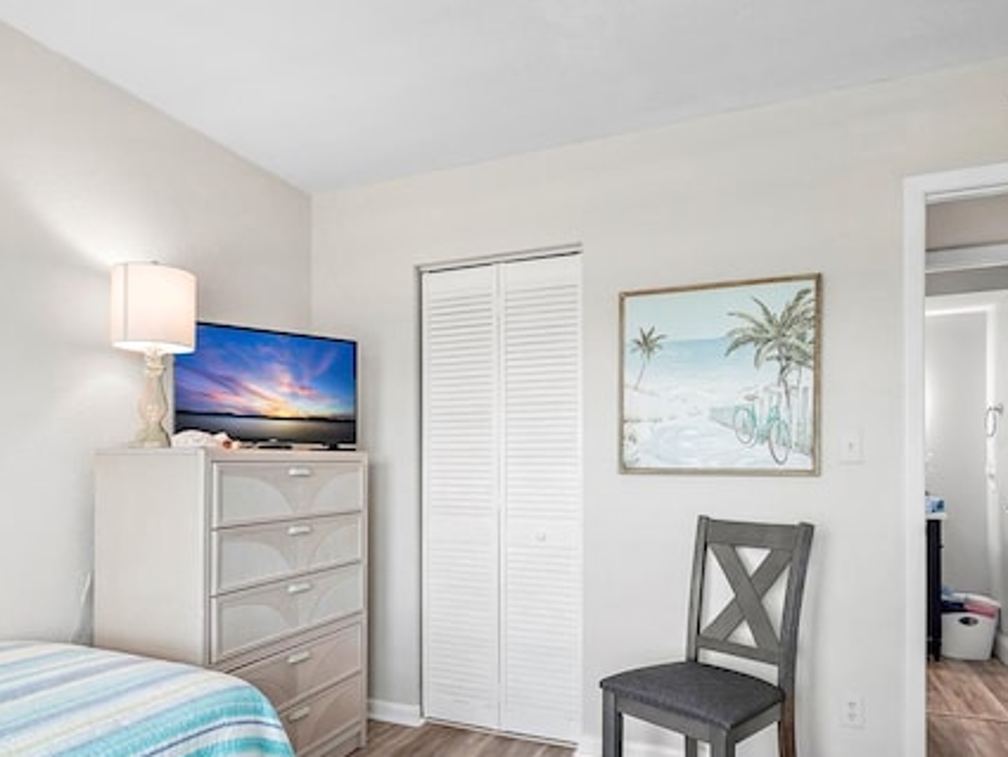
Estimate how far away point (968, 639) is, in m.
4.027
